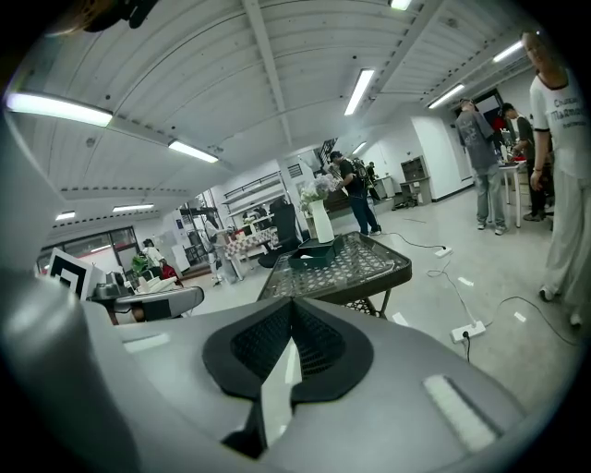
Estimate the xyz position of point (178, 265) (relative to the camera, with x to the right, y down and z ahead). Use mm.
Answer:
(-4493, 1307, 4461)

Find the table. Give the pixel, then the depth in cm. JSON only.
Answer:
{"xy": [369, 270], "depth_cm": 48.3}

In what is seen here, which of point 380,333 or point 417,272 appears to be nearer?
point 380,333

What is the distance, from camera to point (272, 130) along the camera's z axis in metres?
2.800

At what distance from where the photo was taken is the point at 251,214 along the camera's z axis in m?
3.674

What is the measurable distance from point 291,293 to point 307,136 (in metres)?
4.218

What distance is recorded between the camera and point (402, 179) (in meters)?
3.617

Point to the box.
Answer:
(313, 257)

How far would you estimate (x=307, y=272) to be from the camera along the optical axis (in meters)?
0.671

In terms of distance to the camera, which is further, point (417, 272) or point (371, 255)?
point (417, 272)

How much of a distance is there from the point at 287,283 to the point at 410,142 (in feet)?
15.024

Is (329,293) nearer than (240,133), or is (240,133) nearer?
(329,293)

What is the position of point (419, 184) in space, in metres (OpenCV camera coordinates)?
(3.296, -1.256, 2.828)

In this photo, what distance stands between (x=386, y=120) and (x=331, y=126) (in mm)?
1775

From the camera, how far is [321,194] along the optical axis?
2.327 feet

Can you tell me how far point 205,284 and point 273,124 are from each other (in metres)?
4.193

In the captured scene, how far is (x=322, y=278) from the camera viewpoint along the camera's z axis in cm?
56.0

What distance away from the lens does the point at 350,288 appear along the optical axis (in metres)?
0.427

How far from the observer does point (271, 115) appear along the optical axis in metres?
2.235
